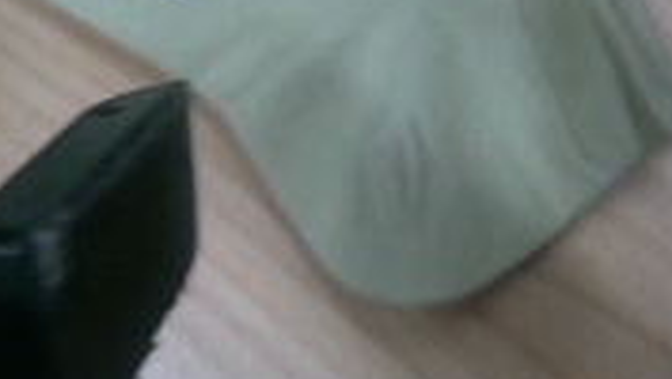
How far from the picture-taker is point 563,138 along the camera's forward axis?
0.15 metres

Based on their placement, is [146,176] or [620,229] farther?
[620,229]

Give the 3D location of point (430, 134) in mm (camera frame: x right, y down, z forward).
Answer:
(18, -10, 152)

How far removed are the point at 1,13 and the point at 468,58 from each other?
0.09 metres

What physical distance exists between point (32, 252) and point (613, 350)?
105 millimetres

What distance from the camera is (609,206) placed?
145 mm

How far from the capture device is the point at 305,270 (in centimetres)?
15.2

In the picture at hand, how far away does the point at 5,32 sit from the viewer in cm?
16.8

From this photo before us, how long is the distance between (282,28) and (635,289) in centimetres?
8.1

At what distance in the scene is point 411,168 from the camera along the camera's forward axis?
151 mm

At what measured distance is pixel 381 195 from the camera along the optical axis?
0.496 feet

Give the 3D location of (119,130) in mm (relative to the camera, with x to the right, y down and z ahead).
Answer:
(-22, -6, 86)

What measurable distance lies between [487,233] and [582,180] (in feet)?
0.06

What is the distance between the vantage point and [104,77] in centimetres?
16.4

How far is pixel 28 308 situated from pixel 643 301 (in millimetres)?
107

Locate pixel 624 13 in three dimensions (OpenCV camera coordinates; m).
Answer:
(0.055, -0.033, 0.149)

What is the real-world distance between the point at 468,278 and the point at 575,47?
47mm

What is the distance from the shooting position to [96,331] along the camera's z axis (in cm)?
7.6

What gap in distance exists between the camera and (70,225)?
0.07 meters
